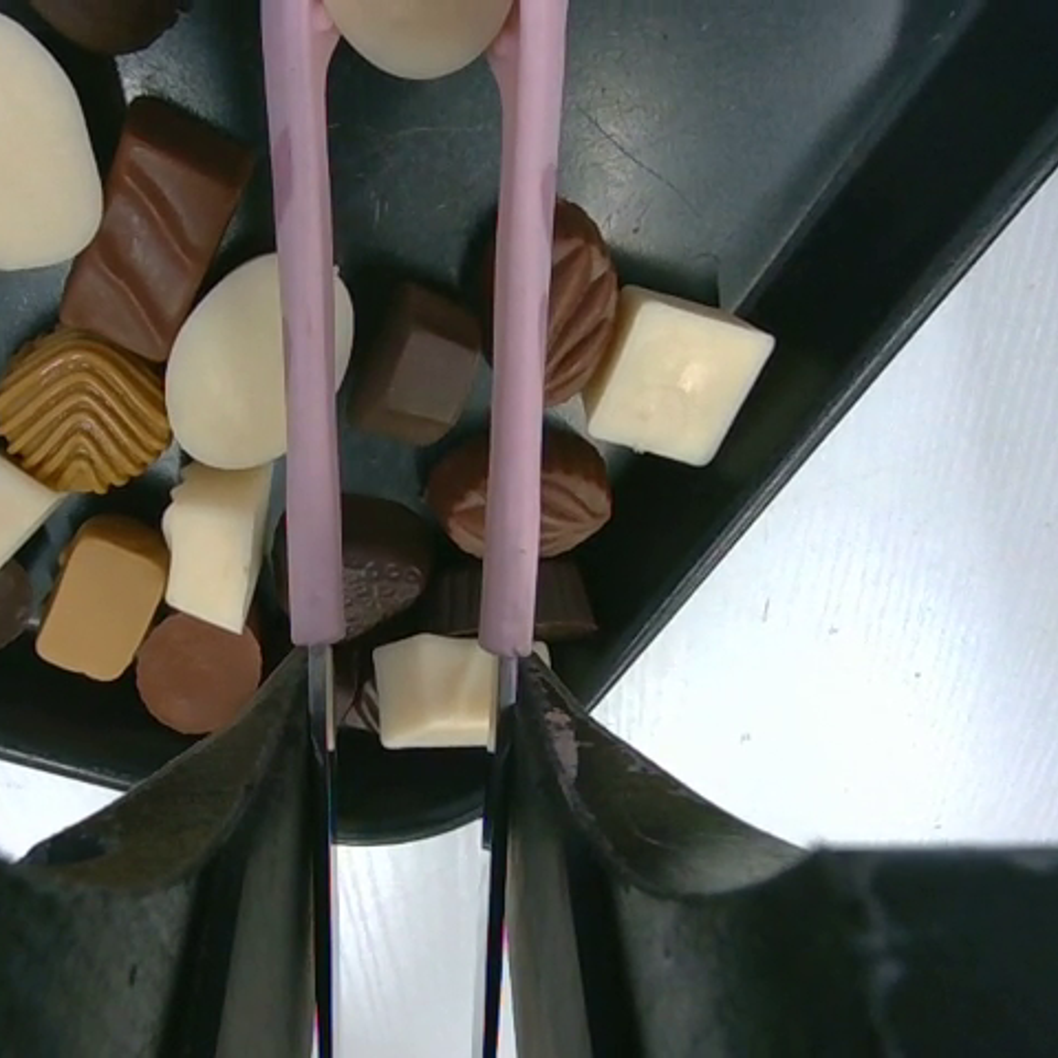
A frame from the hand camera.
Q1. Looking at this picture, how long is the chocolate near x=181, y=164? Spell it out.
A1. four centimetres

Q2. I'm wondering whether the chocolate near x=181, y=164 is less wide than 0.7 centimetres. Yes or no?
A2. no

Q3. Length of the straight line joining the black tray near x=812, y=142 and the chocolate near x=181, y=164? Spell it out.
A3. eleven centimetres

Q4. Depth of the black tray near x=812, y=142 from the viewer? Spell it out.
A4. sixteen centimetres

